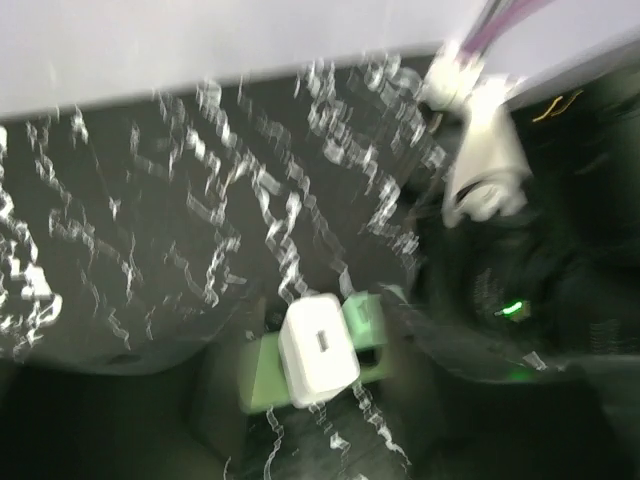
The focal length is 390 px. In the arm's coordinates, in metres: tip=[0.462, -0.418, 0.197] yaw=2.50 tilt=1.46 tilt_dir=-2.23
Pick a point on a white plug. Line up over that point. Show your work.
White plug: pixel (321, 365)
Where the gripper would land: (270, 387)
Error right in the image ≈ 0.022 m
Error up in the image ≈ -0.001 m
Image right, in the arm's axes = (cos(yaw), sin(yaw)) = (cos(2.50), sin(2.50)) = (-0.801, 0.598)
Image up, in the arm's axes = (-sin(yaw), cos(yaw)) = (-0.598, -0.801)
Move = error right * image right + error up * image up = 0.022 * (-0.801, 0.598) + (-0.001) * (-0.598, -0.801) = (-0.017, 0.014) m
New position = tip + move = (0.462, -0.418) + (-0.017, 0.014) = (0.445, -0.404) m
Length of the move = sqrt((-0.017)^2 + 0.014^2) = 0.022 m
Lined up before the move (within 0.02 m)? 0.022 >= 0.02, so no
